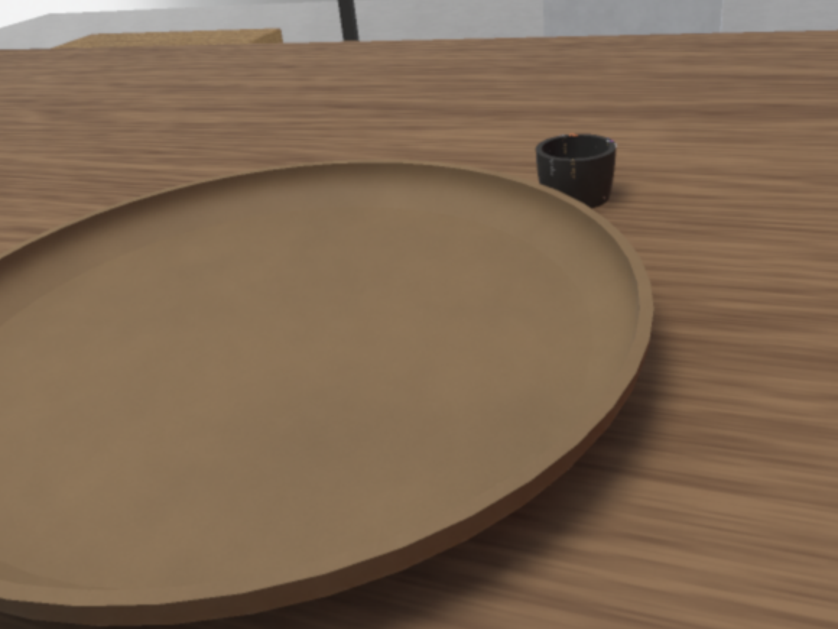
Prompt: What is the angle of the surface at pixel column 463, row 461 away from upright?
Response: 90°.

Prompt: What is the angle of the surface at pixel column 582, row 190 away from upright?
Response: 7°.

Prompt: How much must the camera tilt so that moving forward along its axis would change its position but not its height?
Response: 31°.

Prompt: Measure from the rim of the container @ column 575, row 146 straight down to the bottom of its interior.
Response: 1.9 centimetres.

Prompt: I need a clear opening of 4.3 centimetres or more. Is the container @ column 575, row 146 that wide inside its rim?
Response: No.

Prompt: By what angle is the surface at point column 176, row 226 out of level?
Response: 28°.

